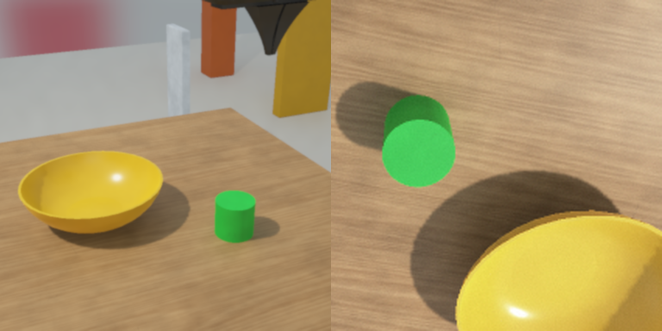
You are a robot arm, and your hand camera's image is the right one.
Operator: Calculate the distance from the point at <482, 5> to the bowl at <572, 294>. [cm] Number only.
Robot: 26.1
Operator: Does the cylinder at <418, 141> sit beyond the 60 centimetres mark from the camera?
Robot: No.
Operator: At what distance from the camera does the bowl at <572, 294> appear? [cm] Number only.
Robot: 42.1
Operator: Check if the point at <389, 0> is closer to camera than the point at <403, 253>.
Robot: Yes.
Operator: how far away is the point at <479, 174> from the cylinder at <418, 141>
[cm] Number only.
Robot: 8.1
Operator: What distance is the point at <482, 218> from the camera at? [cm] Number only.
Robot: 36.9
Operator: Does the point at <479, 174> sit beyond the 82 centimetres mark from the camera?
Robot: No.
